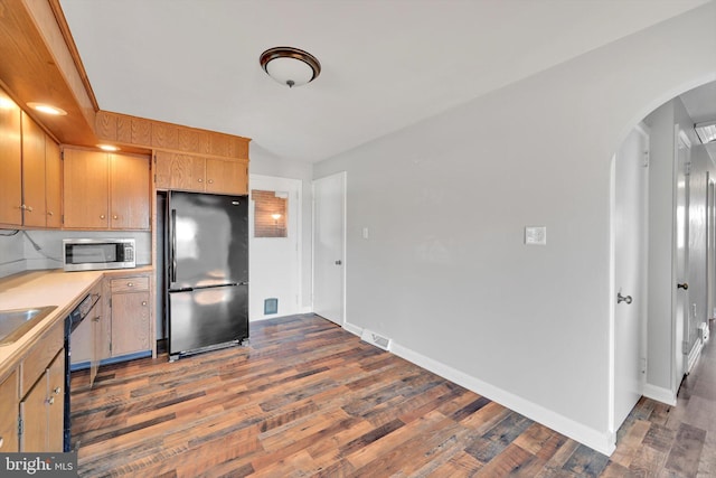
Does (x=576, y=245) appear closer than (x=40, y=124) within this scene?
Yes

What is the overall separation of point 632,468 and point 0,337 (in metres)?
3.22

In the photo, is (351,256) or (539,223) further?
(351,256)

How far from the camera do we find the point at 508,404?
2318 millimetres

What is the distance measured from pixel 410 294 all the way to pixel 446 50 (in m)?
2.15

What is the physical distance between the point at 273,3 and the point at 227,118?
174 cm

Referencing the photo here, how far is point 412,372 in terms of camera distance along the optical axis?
2.90m

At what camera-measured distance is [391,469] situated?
5.67ft

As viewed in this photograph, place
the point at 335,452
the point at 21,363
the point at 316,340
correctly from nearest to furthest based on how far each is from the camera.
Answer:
the point at 21,363
the point at 335,452
the point at 316,340

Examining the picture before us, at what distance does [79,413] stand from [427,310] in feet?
9.25

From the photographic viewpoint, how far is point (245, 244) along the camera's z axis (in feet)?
11.6

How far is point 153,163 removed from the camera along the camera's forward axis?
3189mm

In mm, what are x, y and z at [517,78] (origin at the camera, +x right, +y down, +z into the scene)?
(1151, -1155, 2230)

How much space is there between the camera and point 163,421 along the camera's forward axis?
2137 mm

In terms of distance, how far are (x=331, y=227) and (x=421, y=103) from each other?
222cm

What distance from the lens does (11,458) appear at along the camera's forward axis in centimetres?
102

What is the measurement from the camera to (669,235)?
7.81 ft

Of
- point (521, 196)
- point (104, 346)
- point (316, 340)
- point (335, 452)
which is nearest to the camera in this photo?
point (335, 452)

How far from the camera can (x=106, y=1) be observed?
1.54 m

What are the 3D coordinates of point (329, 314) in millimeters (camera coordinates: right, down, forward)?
(-414, 1088, 4484)

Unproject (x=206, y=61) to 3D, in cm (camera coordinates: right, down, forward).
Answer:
(-101, -119, 206)

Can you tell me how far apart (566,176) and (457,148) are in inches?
36.4

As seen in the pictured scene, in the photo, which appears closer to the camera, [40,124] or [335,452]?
[335,452]
